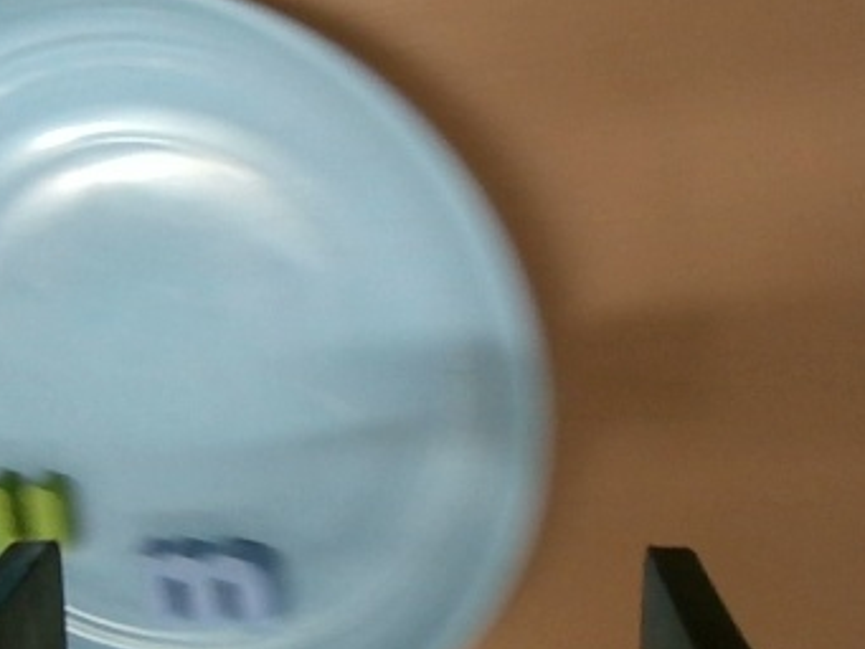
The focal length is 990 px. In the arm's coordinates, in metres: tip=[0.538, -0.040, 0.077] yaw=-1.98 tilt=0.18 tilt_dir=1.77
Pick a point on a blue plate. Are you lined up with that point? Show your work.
Blue plate: at (105, 262)
Going straight down, the gripper lands at: (419, 421)
Offset right in the picture ≈ -0.079 m
Offset up in the picture ≈ 0.038 m
Picture right, in the arm's axes = (cos(yaw), sin(yaw)) = (cos(-1.98), sin(-1.98)) = (-0.398, -0.917)
Picture up, in the arm's axes = (-sin(yaw), cos(yaw)) = (0.917, -0.398)
Move = offset right · picture right + offset up · picture up = -0.079 · (-0.398, -0.917) + 0.038 · (0.917, -0.398) = (0.066, 0.057) m
New position = tip + move = (0.538, -0.040) + (0.066, 0.057) = (0.604, 0.017) m
Distance to move = √(0.066² + 0.057²) = 0.087 m
Lined up (within 0.02 m)? 0.087 ≥ 0.02, so no
